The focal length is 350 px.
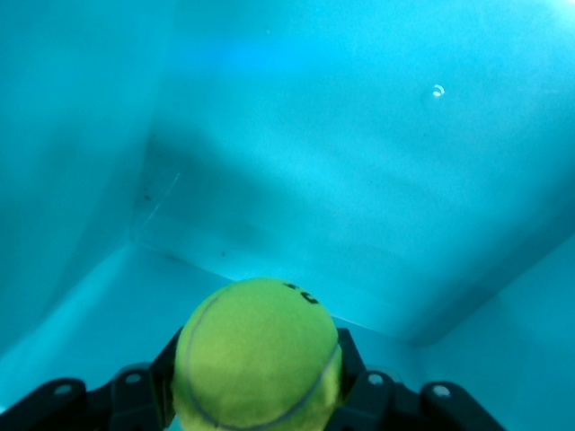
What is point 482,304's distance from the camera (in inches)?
8.30

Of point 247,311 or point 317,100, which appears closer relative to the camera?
point 247,311

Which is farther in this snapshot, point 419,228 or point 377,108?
point 419,228

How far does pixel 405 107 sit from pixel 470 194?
0.195ft

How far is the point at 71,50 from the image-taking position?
9.6 centimetres

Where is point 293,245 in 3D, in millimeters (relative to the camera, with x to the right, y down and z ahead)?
(2, 17, 207)

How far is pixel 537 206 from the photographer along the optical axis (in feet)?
0.57

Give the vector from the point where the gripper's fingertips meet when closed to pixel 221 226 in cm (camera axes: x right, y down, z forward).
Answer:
(-2.9, -5.4, 4.0)

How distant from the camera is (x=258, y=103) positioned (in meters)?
0.16

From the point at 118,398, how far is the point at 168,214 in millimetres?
115

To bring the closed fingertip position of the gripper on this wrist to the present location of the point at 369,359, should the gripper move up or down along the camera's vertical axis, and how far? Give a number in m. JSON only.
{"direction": "down", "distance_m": 0.036}

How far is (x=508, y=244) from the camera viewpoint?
190mm

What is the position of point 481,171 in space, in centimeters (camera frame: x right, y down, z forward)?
(9.2, -2.2, 16.7)

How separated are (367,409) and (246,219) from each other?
0.12m

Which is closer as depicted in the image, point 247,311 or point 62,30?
point 62,30

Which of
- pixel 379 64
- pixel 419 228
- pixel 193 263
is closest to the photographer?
pixel 379 64

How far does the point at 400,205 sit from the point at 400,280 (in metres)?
0.06

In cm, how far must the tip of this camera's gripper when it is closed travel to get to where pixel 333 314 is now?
8.9

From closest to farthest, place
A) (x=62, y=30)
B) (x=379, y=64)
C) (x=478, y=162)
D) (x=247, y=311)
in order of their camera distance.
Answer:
(x=62, y=30), (x=247, y=311), (x=379, y=64), (x=478, y=162)

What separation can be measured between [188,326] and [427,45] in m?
0.14

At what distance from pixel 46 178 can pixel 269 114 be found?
91mm

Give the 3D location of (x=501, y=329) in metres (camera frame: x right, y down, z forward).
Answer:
(0.118, 0.063, 0.192)

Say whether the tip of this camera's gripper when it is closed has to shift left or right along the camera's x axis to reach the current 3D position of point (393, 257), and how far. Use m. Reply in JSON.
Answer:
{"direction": "right", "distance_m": 0.072}

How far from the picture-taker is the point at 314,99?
153mm

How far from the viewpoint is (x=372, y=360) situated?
0.765 ft

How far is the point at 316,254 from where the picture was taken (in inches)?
8.26

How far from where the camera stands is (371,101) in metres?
0.15
